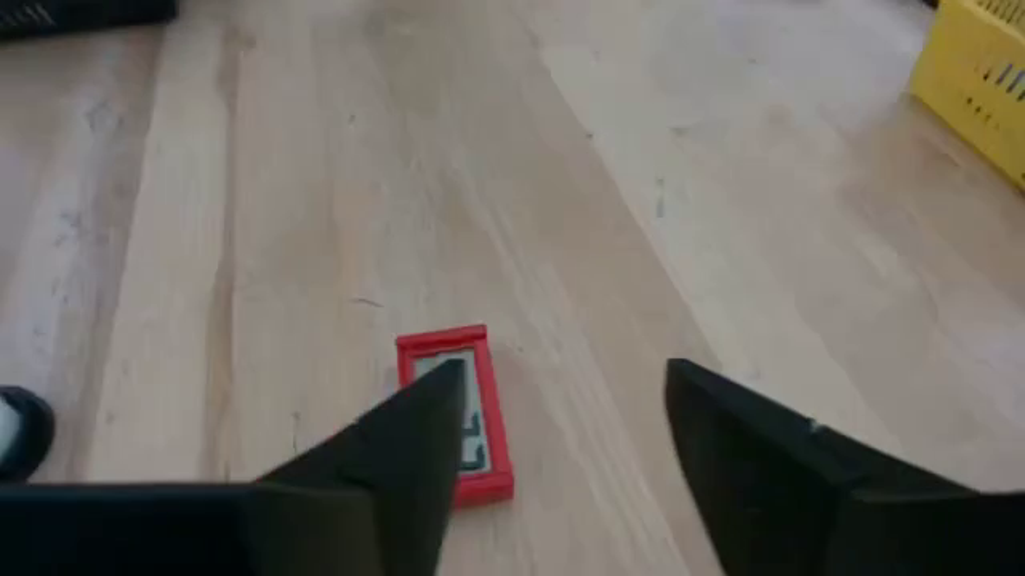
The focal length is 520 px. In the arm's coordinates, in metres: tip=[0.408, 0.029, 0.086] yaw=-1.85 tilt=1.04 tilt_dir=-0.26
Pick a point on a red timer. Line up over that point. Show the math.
Red timer: pixel (428, 349)
Spot straight below the gripper: (555, 501)
Offset right in the image ≈ -0.047 m
Offset up in the image ≈ 0.052 m
Image right, in the arm's axes = (cos(yaw), sin(yaw)) = (cos(-1.85), sin(-1.85)) = (-0.276, -0.961)
Image up, in the arm's axes = (-sin(yaw), cos(yaw)) = (0.961, -0.276)
Move = offset right * image right + offset up * image up = -0.047 * (-0.276, -0.961) + 0.052 * (0.961, -0.276) = (0.063, 0.031) m
New position = tip + move = (0.408, 0.029) + (0.063, 0.031) = (0.471, 0.060) m
Distance to move = sqrt(0.063^2 + 0.031^2) = 0.070 m
Lined up to begin with (within 0.02 m)? 0.070 >= 0.02, so no
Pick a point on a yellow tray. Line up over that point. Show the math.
Yellow tray: pixel (969, 69)
Spot straight below the gripper: (555, 501)
Offset right in the image ≈ 0.228 m
Offset up in the image ≈ 0.209 m
Image right, in the arm's axes = (cos(yaw), sin(yaw)) = (cos(-1.85), sin(-1.85)) = (-0.276, -0.961)
Image up, in the arm's axes = (-sin(yaw), cos(yaw)) = (0.961, -0.276)
Move = offset right * image right + offset up * image up = 0.228 * (-0.276, -0.961) + 0.209 * (0.961, -0.276) = (0.138, -0.277) m
New position = tip + move = (0.408, 0.029) + (0.138, -0.277) = (0.546, -0.248) m
Distance to move = sqrt(0.138^2 + (-0.277)^2) = 0.309 m
Lined up to begin with (within 0.02 m)? 0.309 >= 0.02, so no
